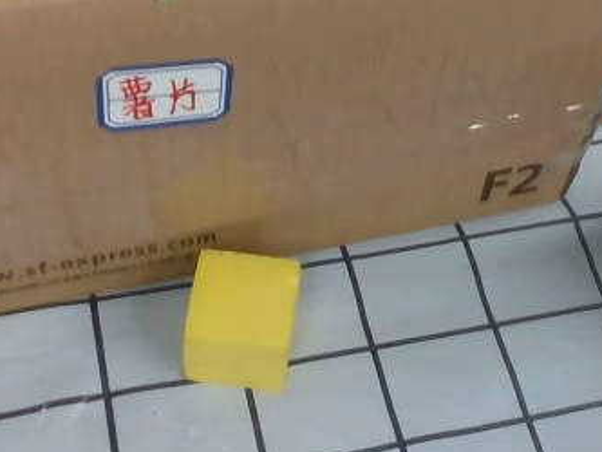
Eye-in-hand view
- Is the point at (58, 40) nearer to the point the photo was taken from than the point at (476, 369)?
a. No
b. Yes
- b. Yes
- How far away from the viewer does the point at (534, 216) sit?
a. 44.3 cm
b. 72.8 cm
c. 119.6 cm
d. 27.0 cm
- a. 44.3 cm
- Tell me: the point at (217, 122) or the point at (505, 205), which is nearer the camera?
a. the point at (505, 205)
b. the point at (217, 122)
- b. the point at (217, 122)
